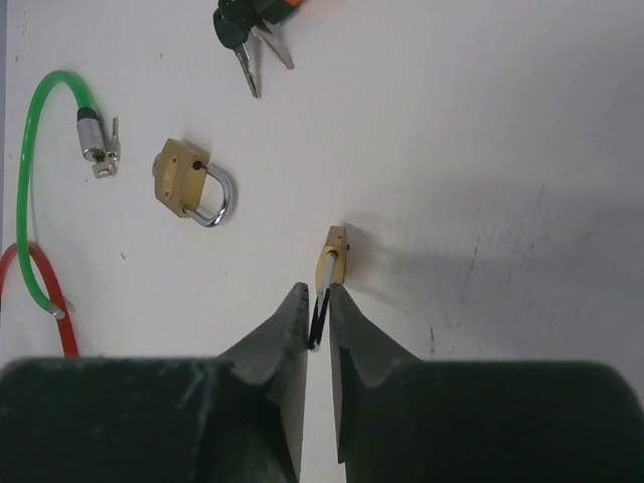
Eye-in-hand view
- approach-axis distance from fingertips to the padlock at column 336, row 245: 3 centimeters
